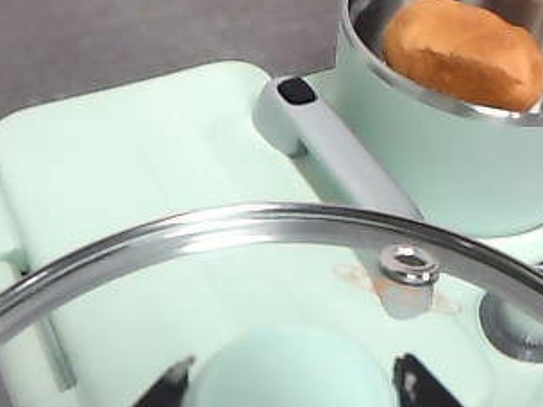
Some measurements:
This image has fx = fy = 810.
more remote of the surface at (297,97) and the lid seen at (45,334)	the surface at (297,97)
more remote of the surface at (66,159) and the surface at (395,393)	the surface at (66,159)
more remote of the surface at (370,325) and the surface at (459,177)	the surface at (459,177)
more remote of the surface at (4,365) and the surface at (379,93)	the surface at (379,93)
spatial distance the lid seen at (45,334) to the potato seen at (463,54)	0.304 m
camera range to the potato seen at (463,54)	0.422 m
Euclidean the surface at (379,93)–the surface at (4,365)	0.273 m
